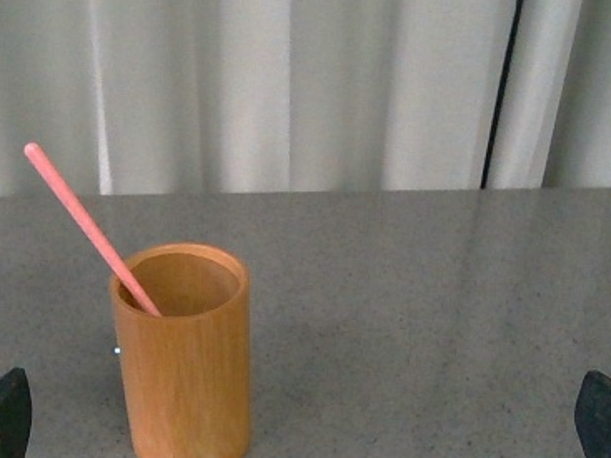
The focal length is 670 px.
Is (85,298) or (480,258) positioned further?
(480,258)

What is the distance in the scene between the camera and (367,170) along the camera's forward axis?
799 millimetres

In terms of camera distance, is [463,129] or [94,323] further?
[463,129]

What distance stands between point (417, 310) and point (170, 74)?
353mm

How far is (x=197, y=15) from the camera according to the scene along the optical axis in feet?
2.26

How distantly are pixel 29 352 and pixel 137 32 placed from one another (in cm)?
34.1

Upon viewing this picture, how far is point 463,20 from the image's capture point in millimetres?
705

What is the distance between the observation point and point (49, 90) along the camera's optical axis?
713 mm

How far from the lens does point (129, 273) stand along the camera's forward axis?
371mm

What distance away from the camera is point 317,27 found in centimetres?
68.4

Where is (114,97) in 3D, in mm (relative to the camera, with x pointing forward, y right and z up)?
(688, -203, 140)

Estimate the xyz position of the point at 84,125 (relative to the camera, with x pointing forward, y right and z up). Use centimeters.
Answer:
(73.3, -25.1, 11.7)

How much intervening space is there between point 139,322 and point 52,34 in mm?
465

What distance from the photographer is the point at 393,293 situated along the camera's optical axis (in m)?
0.60

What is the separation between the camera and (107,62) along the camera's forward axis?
0.67m

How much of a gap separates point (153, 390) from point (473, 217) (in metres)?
0.47

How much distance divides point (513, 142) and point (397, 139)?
134 millimetres

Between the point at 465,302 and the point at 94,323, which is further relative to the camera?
the point at 465,302

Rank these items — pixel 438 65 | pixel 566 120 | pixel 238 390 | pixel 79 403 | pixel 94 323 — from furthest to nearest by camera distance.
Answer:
pixel 566 120 → pixel 438 65 → pixel 94 323 → pixel 79 403 → pixel 238 390

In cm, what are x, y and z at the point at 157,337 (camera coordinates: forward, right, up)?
(34.0, -7.7, -5.7)

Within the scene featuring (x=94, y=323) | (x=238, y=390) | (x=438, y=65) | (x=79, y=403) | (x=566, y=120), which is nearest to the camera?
(x=238, y=390)

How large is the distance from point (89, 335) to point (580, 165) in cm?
60.8

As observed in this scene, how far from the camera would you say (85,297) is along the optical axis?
0.57 m
